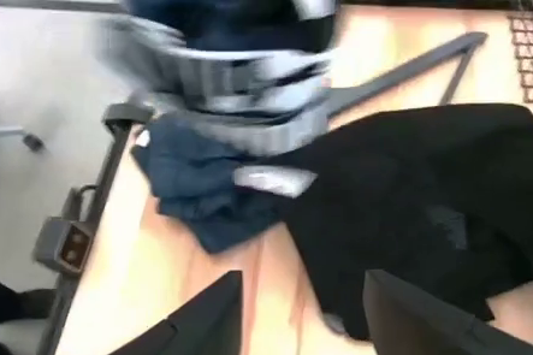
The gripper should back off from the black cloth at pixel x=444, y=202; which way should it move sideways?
left

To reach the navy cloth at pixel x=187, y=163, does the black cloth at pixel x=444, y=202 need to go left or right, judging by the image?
left

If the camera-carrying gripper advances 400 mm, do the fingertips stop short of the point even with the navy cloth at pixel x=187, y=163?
no

